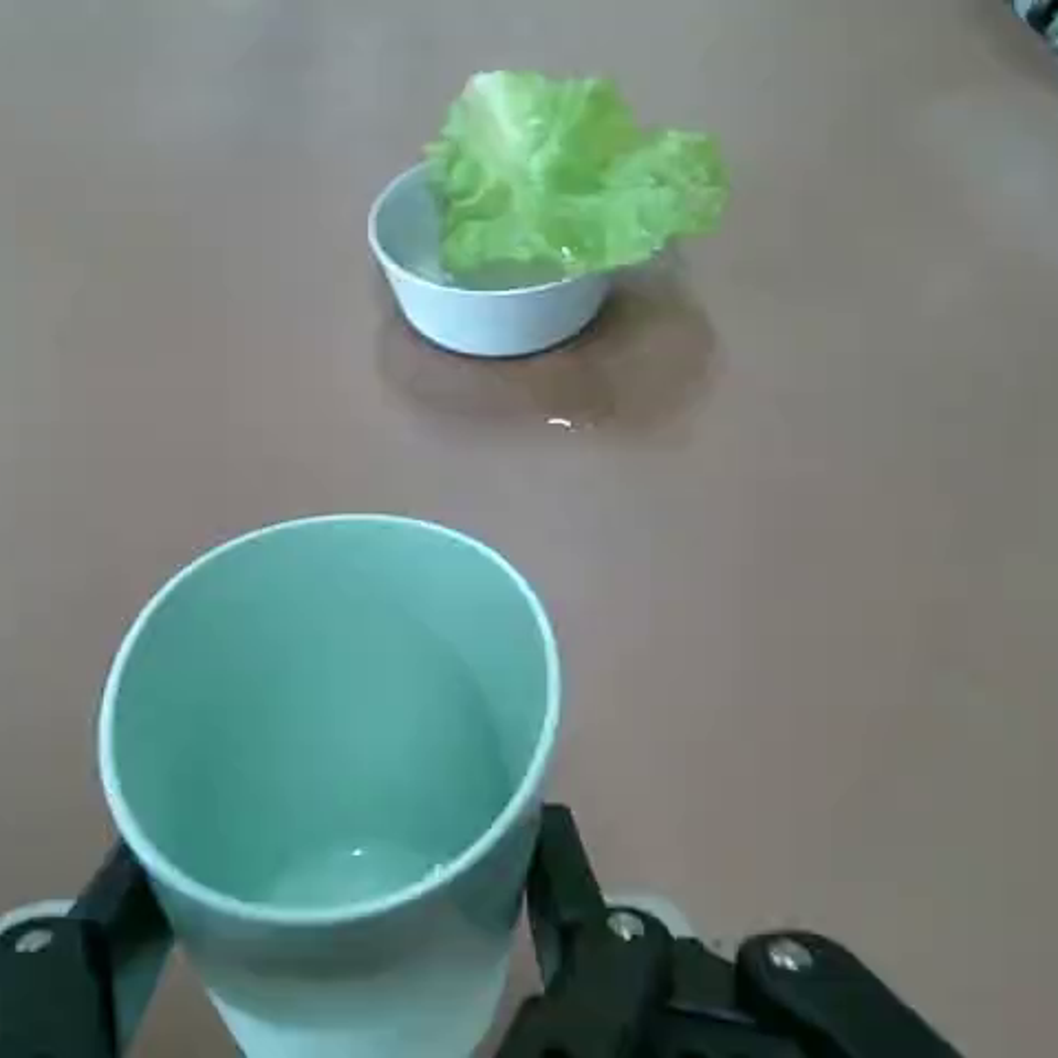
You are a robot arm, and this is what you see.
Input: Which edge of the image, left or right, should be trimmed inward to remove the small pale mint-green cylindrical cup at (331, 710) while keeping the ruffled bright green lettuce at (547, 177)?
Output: Left.
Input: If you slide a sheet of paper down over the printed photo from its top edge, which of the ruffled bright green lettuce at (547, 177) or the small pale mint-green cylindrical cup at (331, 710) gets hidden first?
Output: The ruffled bright green lettuce.
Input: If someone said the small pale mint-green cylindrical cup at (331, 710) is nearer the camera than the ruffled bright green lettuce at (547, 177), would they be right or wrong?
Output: Right.
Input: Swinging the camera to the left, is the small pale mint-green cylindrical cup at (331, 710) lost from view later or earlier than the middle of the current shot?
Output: Later.
